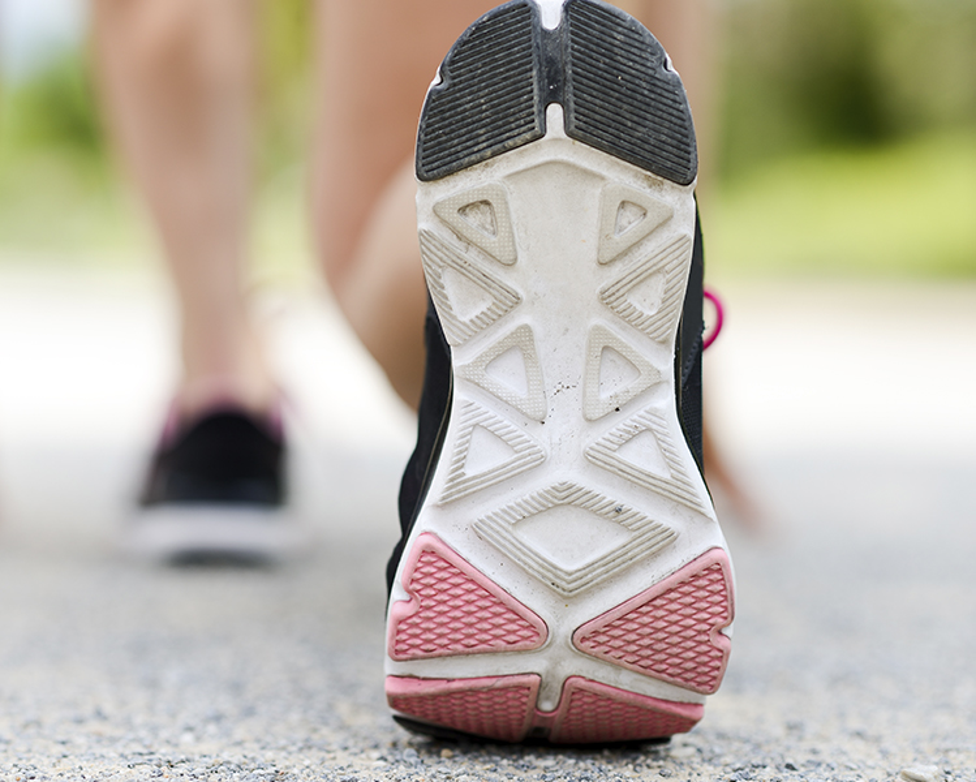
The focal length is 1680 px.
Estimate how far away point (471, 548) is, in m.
0.572
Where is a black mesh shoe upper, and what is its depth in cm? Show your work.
Location: (219, 464)
Opposite edges: (147, 476), (283, 454)
Span in pixels = sqrt((283 - 147)^2 + (476 - 454)^2) = 138 px
Actual span ≈ 7.0 cm
Depth = focal length * actual span / span in pixels = 1680 * 7.0 / 138 = 85.2 cm
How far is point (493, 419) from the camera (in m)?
0.574
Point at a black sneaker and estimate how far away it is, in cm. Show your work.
Location: (215, 493)
Opposite edges: (146, 557), (282, 434)
Span in pixels = sqrt((282 - 146)^2 + (557 - 434)^2) = 183 px
Actual span ≈ 9.3 cm
Depth = focal length * actual span / span in pixels = 1680 * 9.3 / 183 = 85.4 cm
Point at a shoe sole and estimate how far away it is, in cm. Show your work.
Location: (213, 535)
Opposite edges: (124, 535), (304, 536)
Span in pixels = sqrt((304 - 124)^2 + (536 - 535)^2) = 180 px
Actual span ≈ 9.2 cm
Depth = focal length * actual span / span in pixels = 1680 * 9.2 / 180 = 85.9 cm
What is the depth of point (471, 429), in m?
0.574
